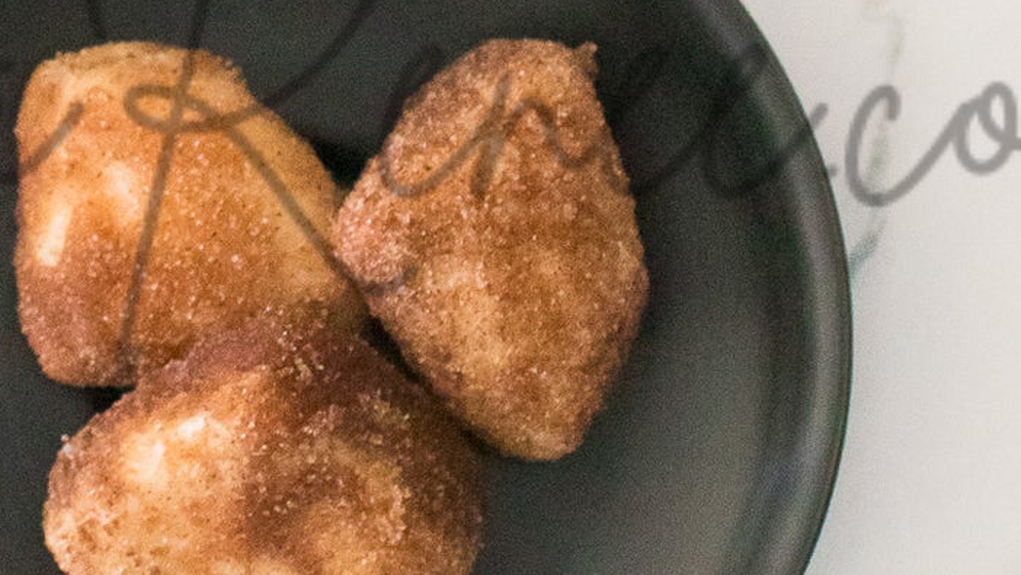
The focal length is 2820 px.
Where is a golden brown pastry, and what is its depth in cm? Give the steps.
Location: (268, 491)
Edge pixels: (47, 500), (476, 481)
Size in pixels = √((476 − 47)² + (500 − 481)²) = 429 px
Physical size ≈ 7.6 cm
Depth = focal length × physical size ÷ size in pixels = 2820 × 7.6 ÷ 429 = 50.0 cm
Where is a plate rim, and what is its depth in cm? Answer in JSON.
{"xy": [809, 251], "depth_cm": 50.7}
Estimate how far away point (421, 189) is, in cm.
50.7
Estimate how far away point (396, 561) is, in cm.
49.8
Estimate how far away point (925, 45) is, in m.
0.549
